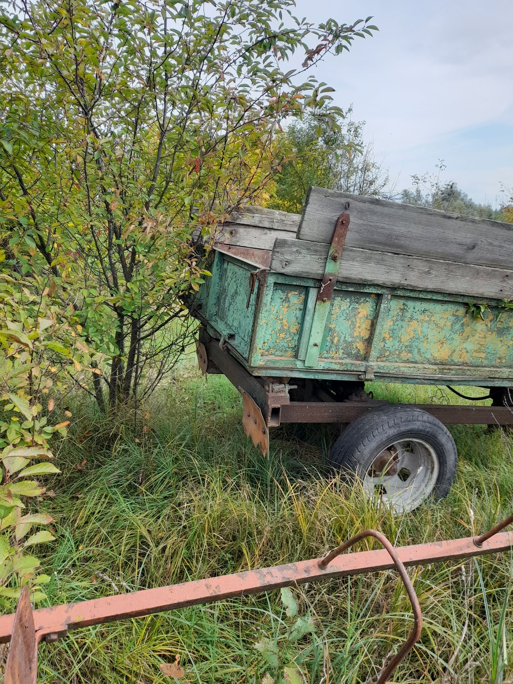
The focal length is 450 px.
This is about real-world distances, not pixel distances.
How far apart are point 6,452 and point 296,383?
9.01 feet

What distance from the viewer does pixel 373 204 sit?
2.47 m

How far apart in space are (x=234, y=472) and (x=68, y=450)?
3.90 ft

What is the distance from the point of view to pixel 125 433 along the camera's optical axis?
11.1 feet

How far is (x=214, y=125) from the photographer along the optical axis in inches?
120

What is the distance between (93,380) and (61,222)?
1.27m

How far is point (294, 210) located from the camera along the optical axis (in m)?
10.7

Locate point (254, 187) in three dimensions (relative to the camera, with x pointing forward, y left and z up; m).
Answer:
(3.31, 0.01, 1.14)

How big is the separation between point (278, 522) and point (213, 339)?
64.3 inches

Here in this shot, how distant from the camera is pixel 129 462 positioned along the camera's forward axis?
3.11 metres

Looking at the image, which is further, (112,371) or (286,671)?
(112,371)

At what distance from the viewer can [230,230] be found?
150 inches

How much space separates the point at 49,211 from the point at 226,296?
130cm

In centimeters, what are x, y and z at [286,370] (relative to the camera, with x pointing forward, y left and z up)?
(258, -17, -16)

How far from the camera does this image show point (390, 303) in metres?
2.67

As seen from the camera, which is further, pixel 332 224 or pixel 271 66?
pixel 271 66

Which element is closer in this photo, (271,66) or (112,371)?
(271,66)

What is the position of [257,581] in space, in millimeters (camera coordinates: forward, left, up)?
(1292, -3, -688)

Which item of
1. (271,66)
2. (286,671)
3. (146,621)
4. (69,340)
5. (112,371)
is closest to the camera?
(286,671)

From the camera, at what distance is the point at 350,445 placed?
275 centimetres

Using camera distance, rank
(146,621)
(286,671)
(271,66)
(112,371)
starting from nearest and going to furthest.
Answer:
(286,671), (146,621), (271,66), (112,371)

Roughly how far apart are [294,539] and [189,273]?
6.11ft

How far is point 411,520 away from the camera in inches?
108
